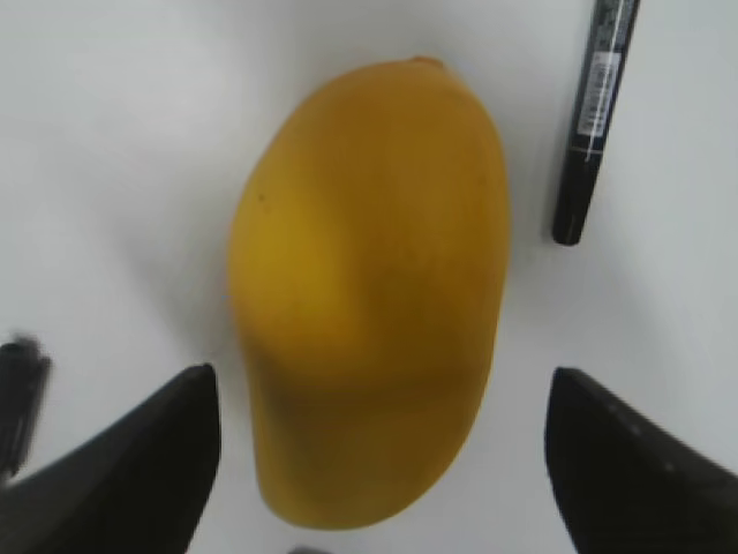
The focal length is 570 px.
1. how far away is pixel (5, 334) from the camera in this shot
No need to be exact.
16 centimetres
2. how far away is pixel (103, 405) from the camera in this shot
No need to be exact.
17 centimetres
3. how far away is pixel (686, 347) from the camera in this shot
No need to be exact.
19 centimetres
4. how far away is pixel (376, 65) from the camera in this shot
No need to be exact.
14 centimetres
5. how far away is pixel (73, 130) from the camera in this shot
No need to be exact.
14 centimetres
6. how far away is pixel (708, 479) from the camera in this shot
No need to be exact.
8 centimetres
